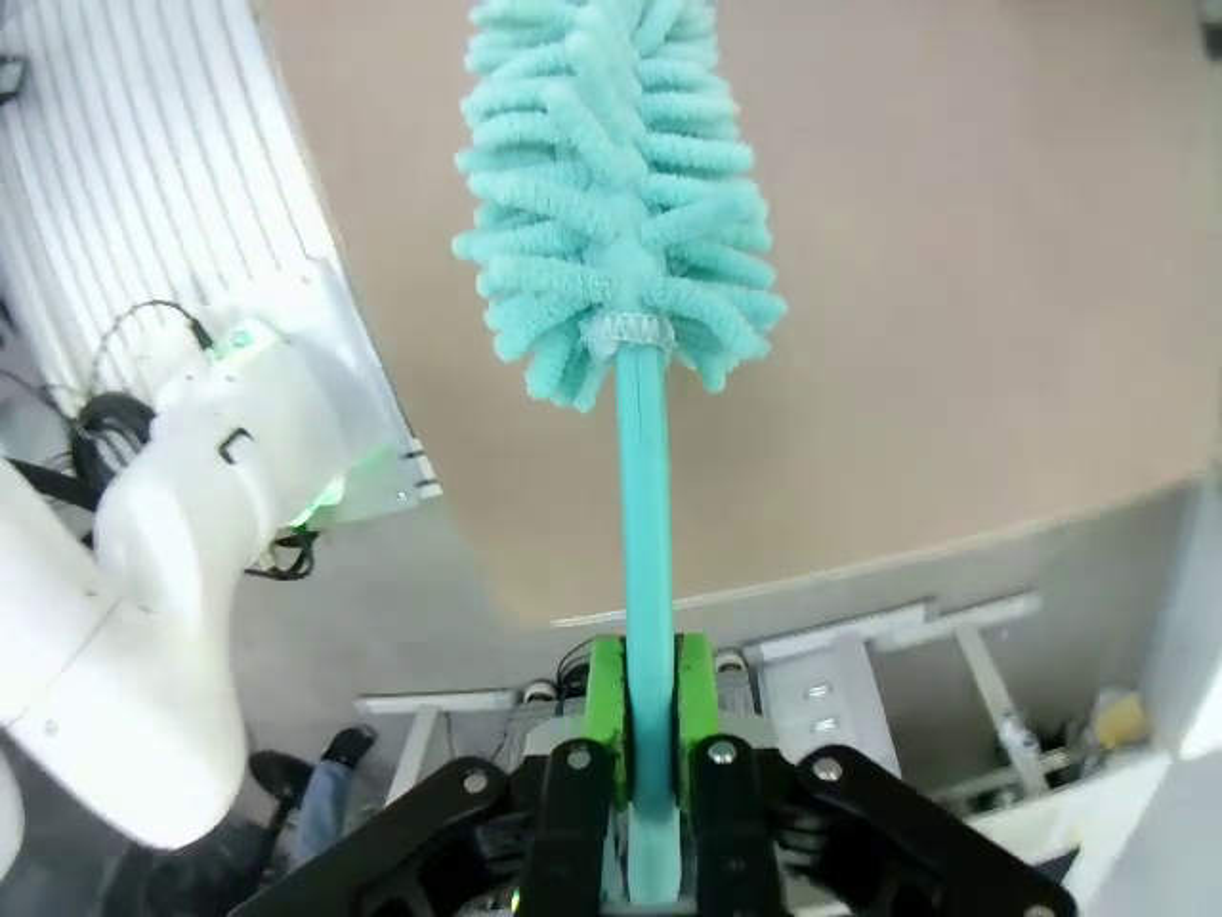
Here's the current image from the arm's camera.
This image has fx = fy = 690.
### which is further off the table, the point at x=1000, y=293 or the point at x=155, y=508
point at x=155, y=508

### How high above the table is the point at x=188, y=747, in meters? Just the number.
0.206

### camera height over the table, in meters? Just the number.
0.386

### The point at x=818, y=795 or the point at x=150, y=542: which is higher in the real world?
point at x=818, y=795

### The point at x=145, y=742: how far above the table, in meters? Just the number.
0.223

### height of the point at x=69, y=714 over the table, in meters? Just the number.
0.240

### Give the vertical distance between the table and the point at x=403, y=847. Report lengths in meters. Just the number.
0.338

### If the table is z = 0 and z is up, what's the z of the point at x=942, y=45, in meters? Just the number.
0.000

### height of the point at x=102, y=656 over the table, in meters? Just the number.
0.208

